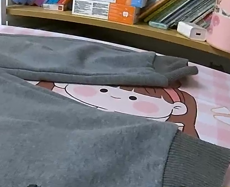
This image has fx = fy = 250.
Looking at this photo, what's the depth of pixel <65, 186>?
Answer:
0.15 m.
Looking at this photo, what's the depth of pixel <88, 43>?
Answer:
0.40 m.
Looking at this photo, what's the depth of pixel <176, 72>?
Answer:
0.35 m.
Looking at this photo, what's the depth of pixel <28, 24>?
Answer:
0.63 m.
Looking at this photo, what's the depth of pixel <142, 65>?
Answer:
0.36 m.
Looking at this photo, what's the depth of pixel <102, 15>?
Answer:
0.53 m.
